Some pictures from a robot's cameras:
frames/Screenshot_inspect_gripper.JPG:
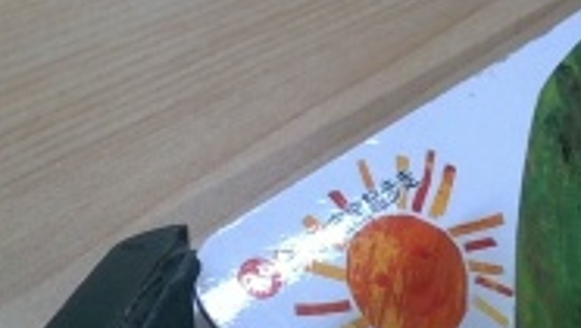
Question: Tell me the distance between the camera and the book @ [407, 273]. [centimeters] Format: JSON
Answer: {"value_cm": 10.4}

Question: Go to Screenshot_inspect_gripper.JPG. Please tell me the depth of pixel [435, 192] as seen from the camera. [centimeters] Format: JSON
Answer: {"value_cm": 11.7}

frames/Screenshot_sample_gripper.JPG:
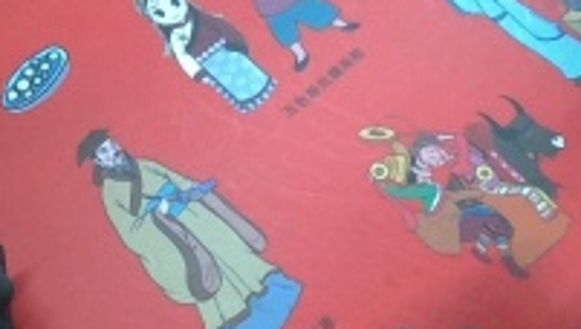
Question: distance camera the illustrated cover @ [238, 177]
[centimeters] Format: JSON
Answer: {"value_cm": 9.8}

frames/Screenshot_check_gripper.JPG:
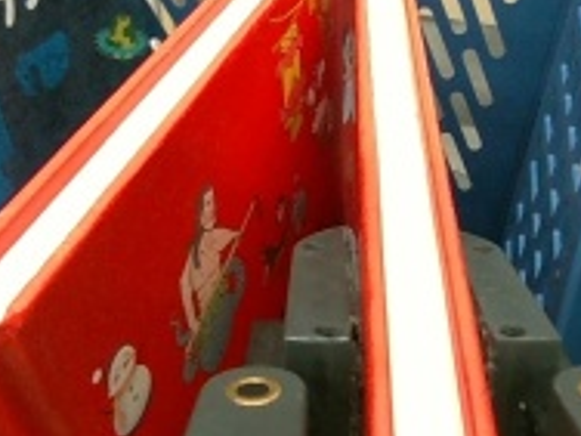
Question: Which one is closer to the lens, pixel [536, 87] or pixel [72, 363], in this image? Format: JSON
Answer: {"value": "pixel [72, 363]"}

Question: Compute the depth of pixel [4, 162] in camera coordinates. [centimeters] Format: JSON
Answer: {"value_cm": 18.0}

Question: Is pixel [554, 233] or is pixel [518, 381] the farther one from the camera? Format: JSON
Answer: {"value": "pixel [554, 233]"}

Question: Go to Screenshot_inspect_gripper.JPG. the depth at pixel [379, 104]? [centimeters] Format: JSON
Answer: {"value_cm": 16.0}

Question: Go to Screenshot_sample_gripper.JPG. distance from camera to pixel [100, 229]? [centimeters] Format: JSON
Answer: {"value_cm": 9.0}

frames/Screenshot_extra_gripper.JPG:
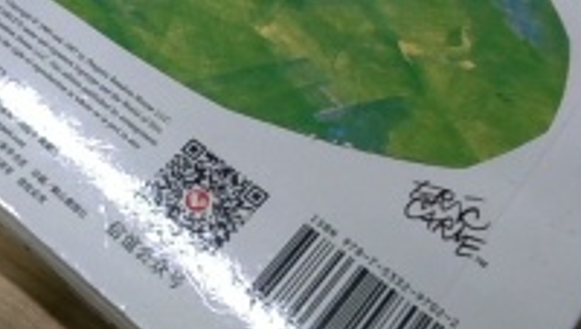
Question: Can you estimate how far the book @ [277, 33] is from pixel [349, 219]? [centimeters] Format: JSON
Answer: {"value_cm": 3.5}

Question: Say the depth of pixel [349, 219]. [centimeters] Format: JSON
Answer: {"value_cm": 9.2}

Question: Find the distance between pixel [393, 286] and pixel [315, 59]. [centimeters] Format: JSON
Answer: {"value_cm": 4.0}

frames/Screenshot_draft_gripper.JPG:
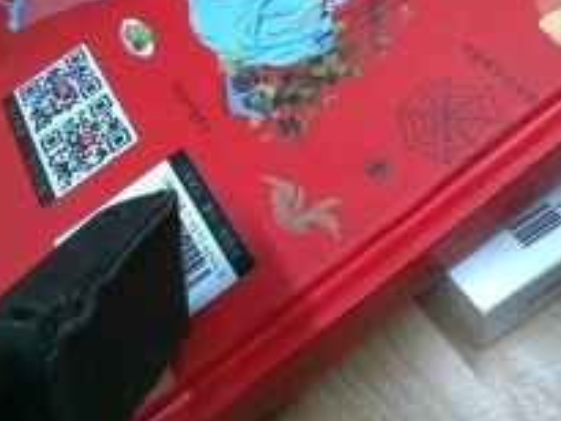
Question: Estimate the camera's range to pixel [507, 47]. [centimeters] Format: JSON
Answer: {"value_cm": 10.5}

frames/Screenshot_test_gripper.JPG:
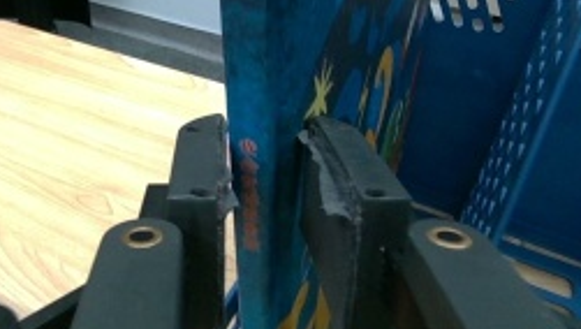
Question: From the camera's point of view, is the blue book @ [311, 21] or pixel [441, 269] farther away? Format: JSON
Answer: {"value": "blue book @ [311, 21]"}

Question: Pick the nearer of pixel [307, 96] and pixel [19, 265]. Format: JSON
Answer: {"value": "pixel [307, 96]"}

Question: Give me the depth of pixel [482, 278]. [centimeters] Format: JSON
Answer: {"value_cm": 6.7}

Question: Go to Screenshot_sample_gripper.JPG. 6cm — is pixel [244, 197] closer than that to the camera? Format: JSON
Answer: {"value": false}

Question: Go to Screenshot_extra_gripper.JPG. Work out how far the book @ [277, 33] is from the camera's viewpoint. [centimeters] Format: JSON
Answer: {"value_cm": 10.7}

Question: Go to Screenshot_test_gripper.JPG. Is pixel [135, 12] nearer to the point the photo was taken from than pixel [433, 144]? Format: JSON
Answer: {"value": false}

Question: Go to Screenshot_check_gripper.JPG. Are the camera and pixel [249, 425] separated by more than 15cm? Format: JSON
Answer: {"value": false}

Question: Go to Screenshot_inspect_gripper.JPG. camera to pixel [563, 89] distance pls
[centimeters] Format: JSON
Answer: {"value_cm": 14.5}

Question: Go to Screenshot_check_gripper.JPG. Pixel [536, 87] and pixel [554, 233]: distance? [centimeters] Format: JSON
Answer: {"value_cm": 7.8}

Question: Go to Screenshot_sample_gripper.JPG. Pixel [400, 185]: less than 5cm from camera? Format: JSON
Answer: {"value": false}

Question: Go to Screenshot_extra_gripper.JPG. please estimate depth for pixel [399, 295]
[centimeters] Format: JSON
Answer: {"value_cm": 8.7}

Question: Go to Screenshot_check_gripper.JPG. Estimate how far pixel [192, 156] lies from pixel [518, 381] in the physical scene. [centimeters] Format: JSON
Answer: {"value_cm": 5.0}

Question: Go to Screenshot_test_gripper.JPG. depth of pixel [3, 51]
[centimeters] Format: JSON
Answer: {"value_cm": 48.2}

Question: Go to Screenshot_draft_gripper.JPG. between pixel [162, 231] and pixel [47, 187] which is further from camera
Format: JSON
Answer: {"value": "pixel [47, 187]"}

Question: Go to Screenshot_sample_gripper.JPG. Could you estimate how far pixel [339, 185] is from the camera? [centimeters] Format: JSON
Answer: {"value_cm": 10.1}

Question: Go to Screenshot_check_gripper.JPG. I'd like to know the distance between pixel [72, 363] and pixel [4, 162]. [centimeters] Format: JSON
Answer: {"value_cm": 12.8}

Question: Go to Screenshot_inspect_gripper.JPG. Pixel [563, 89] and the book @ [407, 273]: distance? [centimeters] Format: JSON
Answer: {"value_cm": 6.6}

